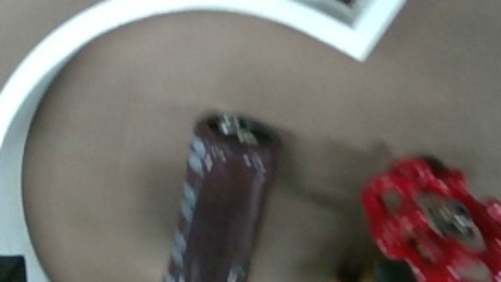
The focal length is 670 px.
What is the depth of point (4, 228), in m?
0.228
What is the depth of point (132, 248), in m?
0.243
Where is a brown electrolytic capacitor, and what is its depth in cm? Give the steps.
Pixel: (233, 149)
Edge pixels: (181, 208), (258, 223)
Span in pixels = sqrt((258 - 181)^2 + (223 - 208)^2) = 78 px
True span ≈ 2.5 cm
Distance = focal length * true span / span in pixels = 670 * 2.5 / 78 = 21.5 cm
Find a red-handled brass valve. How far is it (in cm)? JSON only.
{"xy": [428, 223], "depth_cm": 19.1}
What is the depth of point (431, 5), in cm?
21.6
